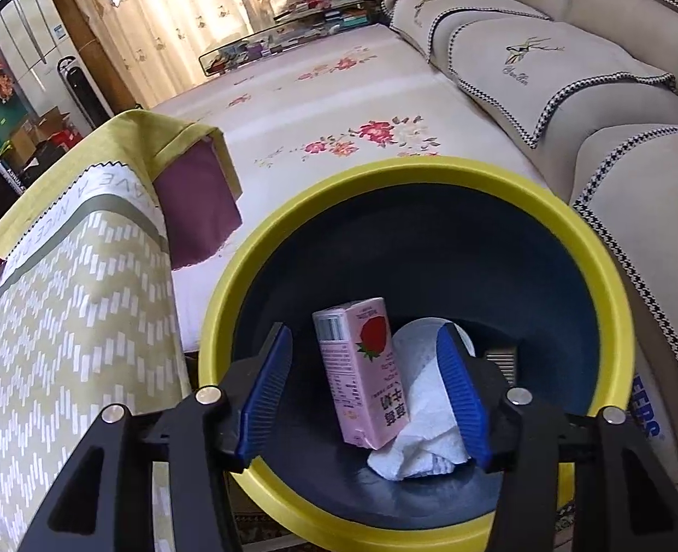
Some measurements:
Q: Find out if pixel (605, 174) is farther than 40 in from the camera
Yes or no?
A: No.
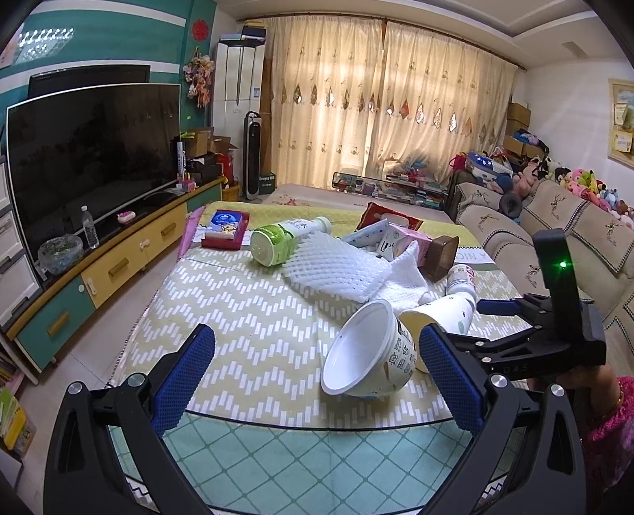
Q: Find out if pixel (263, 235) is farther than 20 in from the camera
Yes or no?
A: No.
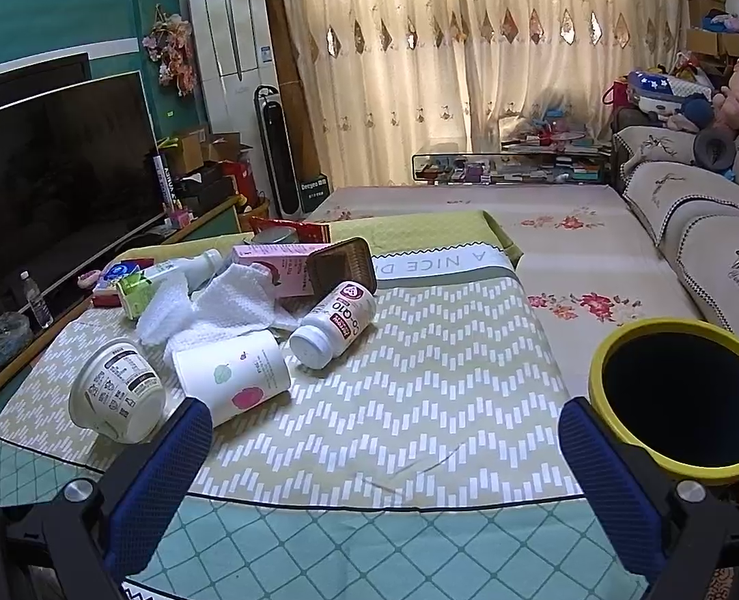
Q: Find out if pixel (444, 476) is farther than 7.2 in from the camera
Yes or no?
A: Yes.
